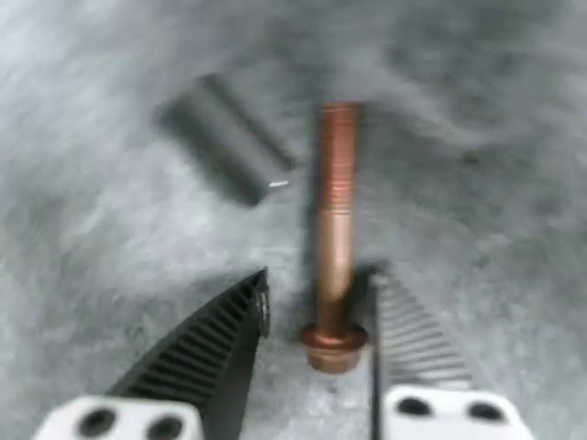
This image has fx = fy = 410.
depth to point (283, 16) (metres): 0.108
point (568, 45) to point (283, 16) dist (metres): 0.070
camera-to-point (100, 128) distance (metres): 0.123
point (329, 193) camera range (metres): 0.116
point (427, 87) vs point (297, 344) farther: point (297, 344)
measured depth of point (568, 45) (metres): 0.100
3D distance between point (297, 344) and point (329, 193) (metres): 0.049
